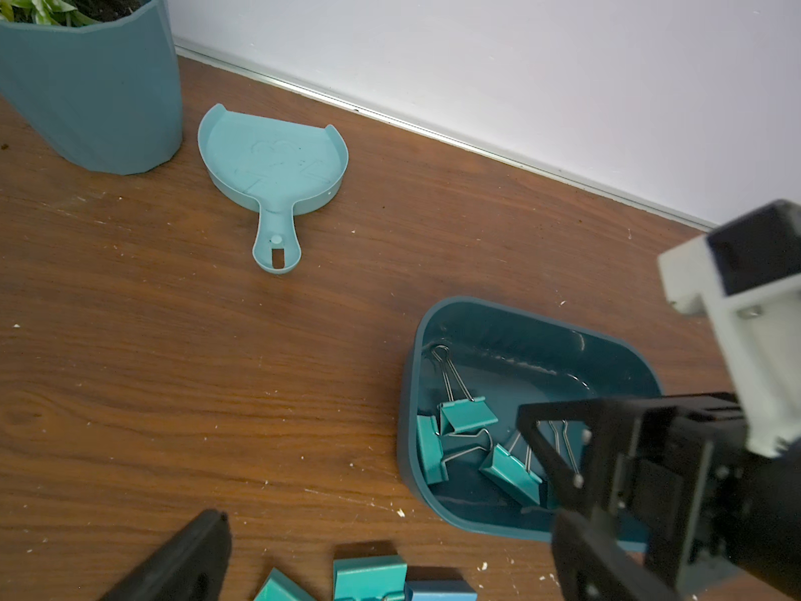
Vertically, in the tool's frame, how far is it from the tool tip's line to the light-teal dustpan at <276, 166> (centimeters)?
Answer:
6.4 centimeters up in the tool frame.
How far is the fingertip position from the teal binder clip at <513, 477> (centimeters)?
Answer:
Looks like 24.2 centimeters.
Measure the sideways offset of the light-teal dustpan at <276, 166> from the jaws. Measure in centimeters.
Answer:
For the light-teal dustpan at <276, 166>: 11.2 centimeters left.
what depth is the light-teal dustpan at <276, 166> at
Measure in centimeters.
Answer:
It's roughly 34.7 centimeters from the lens.
